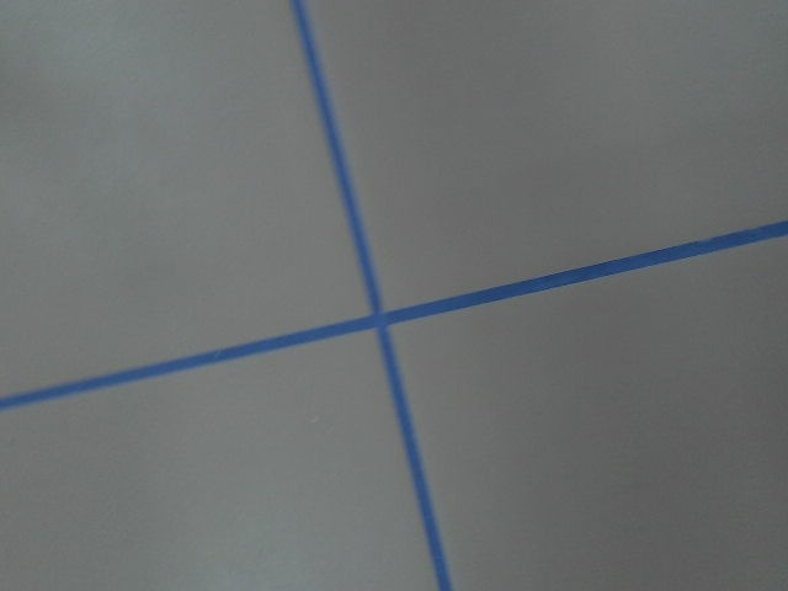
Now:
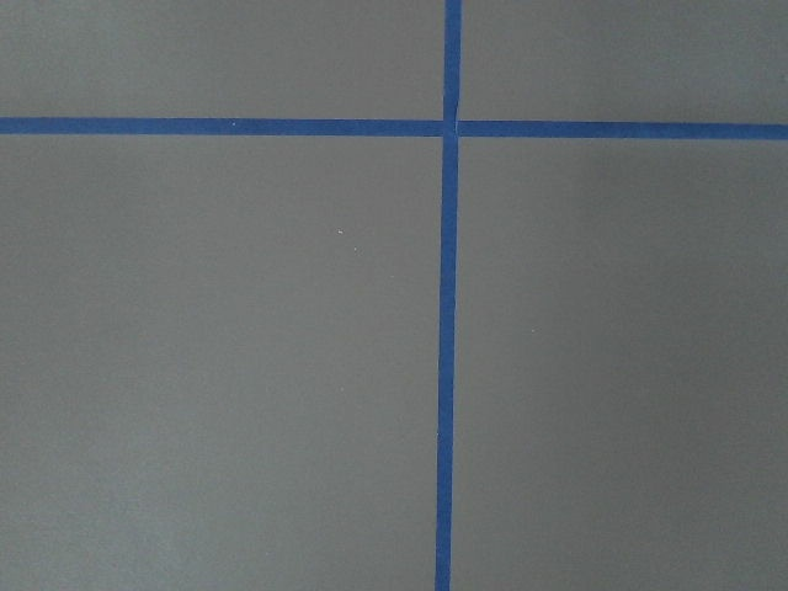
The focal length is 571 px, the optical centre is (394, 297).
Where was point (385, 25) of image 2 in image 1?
[312, 254]
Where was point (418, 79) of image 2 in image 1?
[345, 289]
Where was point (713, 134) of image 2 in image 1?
[604, 271]
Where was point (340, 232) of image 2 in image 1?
[315, 420]
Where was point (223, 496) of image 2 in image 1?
out of view
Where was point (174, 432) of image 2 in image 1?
out of view
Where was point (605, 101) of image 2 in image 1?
[500, 268]
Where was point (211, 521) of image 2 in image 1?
out of view
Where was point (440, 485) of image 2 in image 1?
out of view
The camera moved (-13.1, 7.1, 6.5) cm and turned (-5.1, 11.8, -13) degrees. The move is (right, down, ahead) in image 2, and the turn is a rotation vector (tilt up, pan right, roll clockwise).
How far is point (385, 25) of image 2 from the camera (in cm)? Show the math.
In image 1: (312, 254)
Lens distortion: small
With the camera's turn undone = (312, 254) rotated by (5.1, -11.8, 13) degrees = (204, 167)
Parallax in x = 204 - 385 = -181 px
Pixels from centre = 204 - 394 = -190 px
Depth = (focal length · move right - pixels from centre · move ahead) / parallax = (571 · (-13.1) - (-190) · 6.5) / (-181) = (-7480.1 - (-1235)) / (-181) = -6245.1 / (-181) = 34.5 cm
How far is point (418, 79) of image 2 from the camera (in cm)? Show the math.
In image 1: (345, 289)
Lens distortion: small
With the camera's turn undone = (345, 289) rotated by (5.1, -11.8, 13) degrees = (232, 212)
Parallax in x = 232 - 418 = -186 px
Pixels from centre = 232 - 394 = -162 px
Depth = (focal length · move right - pixels from centre · move ahead) / parallax = (571 · (-13.1) - (-162) · 6.5) / (-186) = (-7480.1 - (-1053)) / (-186) = -6427.1 / (-186) = 34.6 cm
